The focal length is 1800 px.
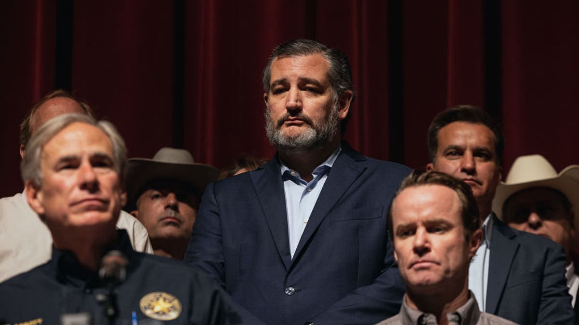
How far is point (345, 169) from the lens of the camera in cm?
618

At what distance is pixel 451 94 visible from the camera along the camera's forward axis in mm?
8867

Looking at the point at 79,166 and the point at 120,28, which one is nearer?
the point at 79,166

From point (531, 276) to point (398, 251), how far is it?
1292mm

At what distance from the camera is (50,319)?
4246 millimetres

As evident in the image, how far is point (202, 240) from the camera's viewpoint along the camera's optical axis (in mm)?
6031

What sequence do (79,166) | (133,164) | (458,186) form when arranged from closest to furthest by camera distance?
(79,166) → (458,186) → (133,164)

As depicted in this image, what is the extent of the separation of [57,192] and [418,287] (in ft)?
3.62

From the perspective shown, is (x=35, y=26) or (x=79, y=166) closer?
(x=79, y=166)

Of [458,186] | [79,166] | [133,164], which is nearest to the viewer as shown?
[79,166]

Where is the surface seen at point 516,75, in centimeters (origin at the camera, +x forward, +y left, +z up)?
(894, -113, 43)

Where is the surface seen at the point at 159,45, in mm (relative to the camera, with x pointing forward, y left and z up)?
(9023, 649, 590)

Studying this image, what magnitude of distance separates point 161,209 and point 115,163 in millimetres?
3532

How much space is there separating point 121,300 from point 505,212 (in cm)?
432

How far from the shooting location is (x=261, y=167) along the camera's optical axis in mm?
6437

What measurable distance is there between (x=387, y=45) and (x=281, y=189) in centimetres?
298

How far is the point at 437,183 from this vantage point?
5.34 m

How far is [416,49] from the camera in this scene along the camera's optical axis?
912 centimetres

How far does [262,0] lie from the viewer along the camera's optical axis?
9180mm

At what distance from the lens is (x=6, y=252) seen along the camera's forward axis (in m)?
6.03

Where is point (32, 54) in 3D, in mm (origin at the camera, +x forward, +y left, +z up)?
(8844, 1265, 533)

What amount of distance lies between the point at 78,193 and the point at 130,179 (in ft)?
12.9
